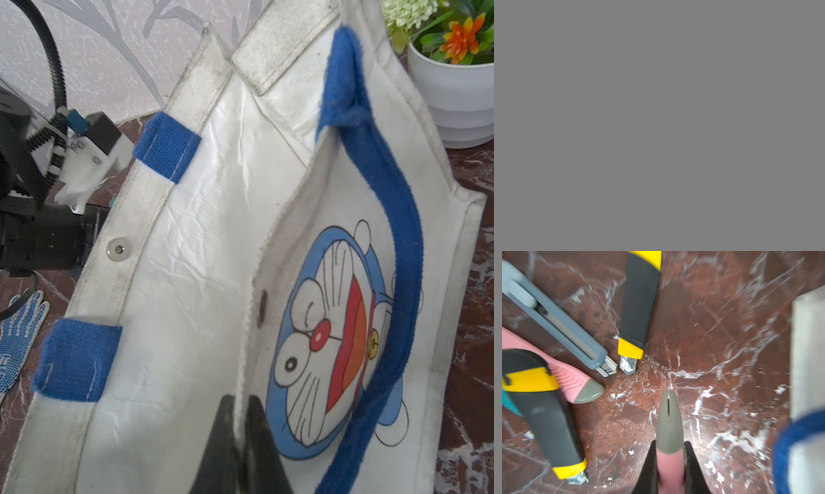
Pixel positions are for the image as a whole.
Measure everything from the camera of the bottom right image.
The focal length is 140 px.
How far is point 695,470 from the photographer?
63 mm

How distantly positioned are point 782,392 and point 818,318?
0.10m

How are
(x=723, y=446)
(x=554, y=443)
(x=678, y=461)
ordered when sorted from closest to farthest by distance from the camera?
(x=678, y=461) → (x=554, y=443) → (x=723, y=446)

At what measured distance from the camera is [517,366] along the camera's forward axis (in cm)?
13.8

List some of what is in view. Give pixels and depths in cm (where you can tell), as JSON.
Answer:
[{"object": "marble table", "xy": [713, 335], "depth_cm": 17.4}, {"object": "art knife", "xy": [669, 419]}, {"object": "grey cutter", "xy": [551, 320], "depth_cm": 16.5}]

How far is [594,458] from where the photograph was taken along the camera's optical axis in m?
0.18

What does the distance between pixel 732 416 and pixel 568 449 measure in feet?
0.67

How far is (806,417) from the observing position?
0.544 feet

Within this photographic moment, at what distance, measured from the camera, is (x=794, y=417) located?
0.18 metres

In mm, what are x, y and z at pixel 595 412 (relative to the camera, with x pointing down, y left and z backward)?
(48, 85, -180)

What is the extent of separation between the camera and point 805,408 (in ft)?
0.55

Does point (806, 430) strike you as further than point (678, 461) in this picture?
Yes

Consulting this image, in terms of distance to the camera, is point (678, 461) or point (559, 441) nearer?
point (678, 461)

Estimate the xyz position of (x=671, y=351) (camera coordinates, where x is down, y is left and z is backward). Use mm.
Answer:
(-25, -11, -175)

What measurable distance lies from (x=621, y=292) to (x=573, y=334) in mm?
73

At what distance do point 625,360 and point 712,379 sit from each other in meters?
0.11

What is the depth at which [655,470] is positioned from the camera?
0.210ft

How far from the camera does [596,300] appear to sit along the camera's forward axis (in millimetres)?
172
